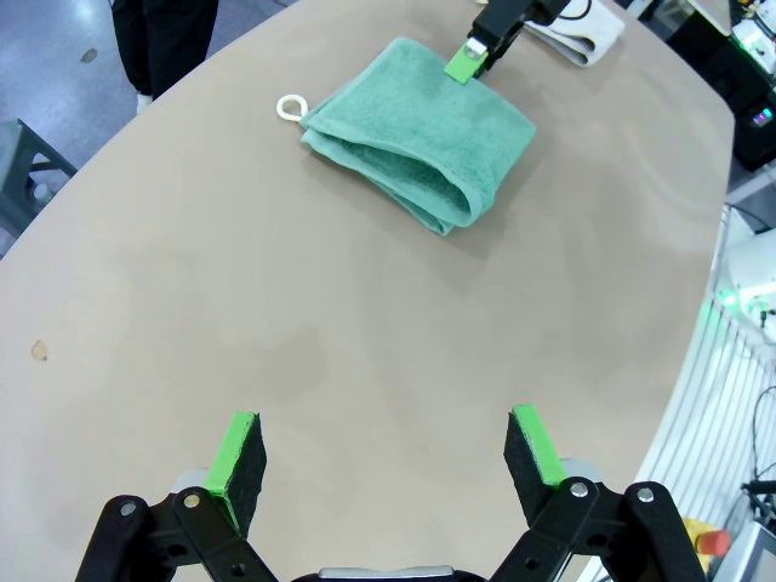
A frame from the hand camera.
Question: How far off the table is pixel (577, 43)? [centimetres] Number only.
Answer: 2.6

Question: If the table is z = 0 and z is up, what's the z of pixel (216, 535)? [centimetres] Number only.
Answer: 23.7

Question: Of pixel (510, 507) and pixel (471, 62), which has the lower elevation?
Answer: pixel (510, 507)

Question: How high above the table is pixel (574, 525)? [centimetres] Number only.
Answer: 25.2

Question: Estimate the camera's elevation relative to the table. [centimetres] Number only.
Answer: 33.2

